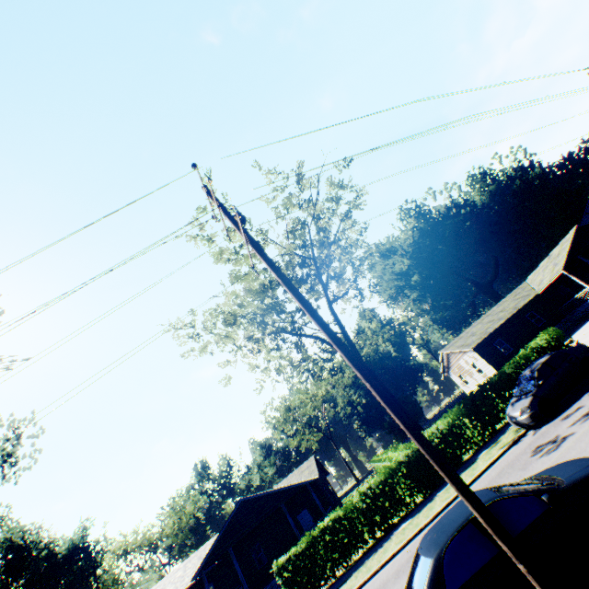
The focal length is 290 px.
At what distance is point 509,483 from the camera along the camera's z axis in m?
5.71

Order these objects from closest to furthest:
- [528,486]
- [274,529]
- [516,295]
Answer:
1. [528,486]
2. [274,529]
3. [516,295]

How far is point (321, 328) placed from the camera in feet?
20.9

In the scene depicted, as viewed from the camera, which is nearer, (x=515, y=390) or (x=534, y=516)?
(x=534, y=516)

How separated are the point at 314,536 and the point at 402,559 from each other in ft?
19.5

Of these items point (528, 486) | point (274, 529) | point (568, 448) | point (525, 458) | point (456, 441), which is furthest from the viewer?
point (274, 529)

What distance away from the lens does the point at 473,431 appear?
53.7ft

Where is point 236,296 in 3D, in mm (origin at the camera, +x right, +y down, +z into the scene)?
(-3918, 157, 20062)

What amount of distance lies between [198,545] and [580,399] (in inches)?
3926

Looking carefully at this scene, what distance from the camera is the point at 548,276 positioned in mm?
30859

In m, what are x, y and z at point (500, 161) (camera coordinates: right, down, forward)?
(52.21, -33.75, 74.75)

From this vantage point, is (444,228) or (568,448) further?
(444,228)

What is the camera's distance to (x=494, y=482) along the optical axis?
1069cm

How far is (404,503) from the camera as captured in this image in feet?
50.2

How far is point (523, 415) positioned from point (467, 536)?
1031cm

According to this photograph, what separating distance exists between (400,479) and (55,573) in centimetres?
8325

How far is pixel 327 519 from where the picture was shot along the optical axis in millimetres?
15594

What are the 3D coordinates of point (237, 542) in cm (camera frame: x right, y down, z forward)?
(-462, 2027, 2406)

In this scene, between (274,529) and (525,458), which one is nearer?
(525,458)

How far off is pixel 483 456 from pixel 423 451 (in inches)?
491

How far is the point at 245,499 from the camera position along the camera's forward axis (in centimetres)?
2372

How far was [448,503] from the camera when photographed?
1219 cm

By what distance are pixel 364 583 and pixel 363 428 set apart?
5262 cm
